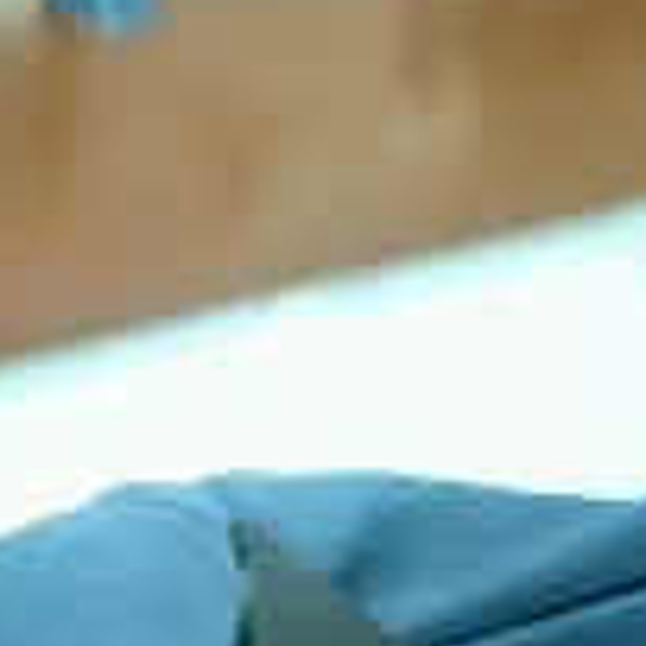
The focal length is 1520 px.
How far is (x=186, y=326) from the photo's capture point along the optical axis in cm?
100.8

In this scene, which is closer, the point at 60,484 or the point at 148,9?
the point at 60,484

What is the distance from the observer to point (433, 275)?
43.25 inches

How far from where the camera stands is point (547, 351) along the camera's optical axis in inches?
41.89

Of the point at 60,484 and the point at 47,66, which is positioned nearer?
the point at 60,484

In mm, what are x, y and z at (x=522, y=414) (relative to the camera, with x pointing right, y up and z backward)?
(131, -61, -1012)

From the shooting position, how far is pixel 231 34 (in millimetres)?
1278

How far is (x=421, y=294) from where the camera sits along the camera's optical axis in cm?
108.0

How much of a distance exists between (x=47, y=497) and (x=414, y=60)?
1.918 ft

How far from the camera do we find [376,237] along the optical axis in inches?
43.96

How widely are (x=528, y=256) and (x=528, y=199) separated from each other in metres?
0.069

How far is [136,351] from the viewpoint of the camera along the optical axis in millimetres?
982

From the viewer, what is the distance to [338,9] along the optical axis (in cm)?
134.3

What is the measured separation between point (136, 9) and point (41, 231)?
0.312m

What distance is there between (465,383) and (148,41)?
0.425 metres

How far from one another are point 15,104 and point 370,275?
0.306 meters

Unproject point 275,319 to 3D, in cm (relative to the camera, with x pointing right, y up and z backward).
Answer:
(-3.2, 0.2, -103.2)

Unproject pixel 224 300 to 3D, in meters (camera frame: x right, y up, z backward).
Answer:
(-0.067, 0.015, -1.035)

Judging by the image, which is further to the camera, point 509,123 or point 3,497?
point 509,123

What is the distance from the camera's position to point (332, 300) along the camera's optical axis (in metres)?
1.057

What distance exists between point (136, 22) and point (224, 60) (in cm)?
8.7
